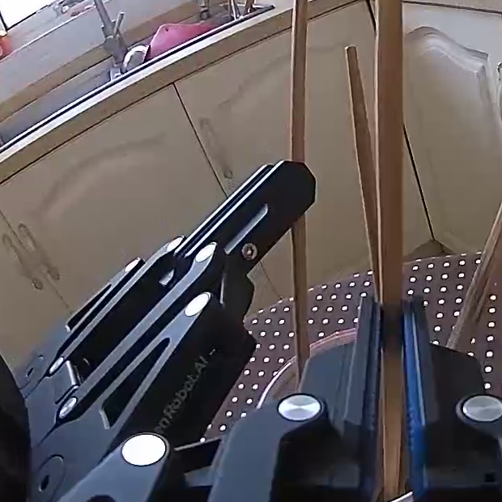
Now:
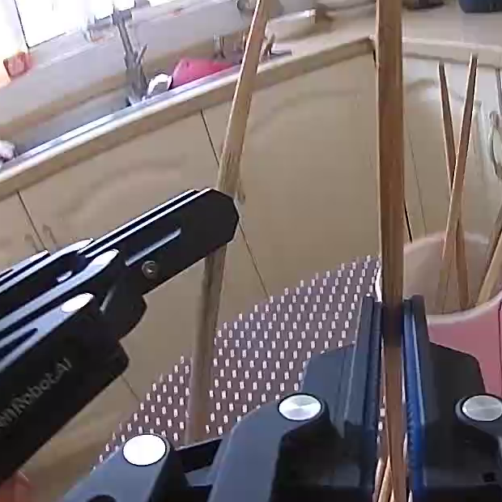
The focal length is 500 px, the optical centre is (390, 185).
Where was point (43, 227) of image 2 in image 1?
[18, 226]
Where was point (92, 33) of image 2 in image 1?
[69, 6]
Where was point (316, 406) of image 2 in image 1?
on the gripper
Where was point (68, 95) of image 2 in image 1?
[50, 75]
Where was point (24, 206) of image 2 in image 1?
out of view
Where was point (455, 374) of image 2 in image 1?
on the gripper
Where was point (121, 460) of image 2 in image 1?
on the gripper
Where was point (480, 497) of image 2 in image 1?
on the gripper
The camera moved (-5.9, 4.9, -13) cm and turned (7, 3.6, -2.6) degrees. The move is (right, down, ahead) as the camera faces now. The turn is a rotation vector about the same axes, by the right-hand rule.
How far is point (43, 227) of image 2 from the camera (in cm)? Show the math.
In image 1: (18, 226)
Lens distortion: too large to triangulate
Depth ~ 83.8 cm
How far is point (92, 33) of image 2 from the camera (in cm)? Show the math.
In image 1: (69, 6)
Lens distortion: too large to triangulate
Depth ~ 129.0 cm
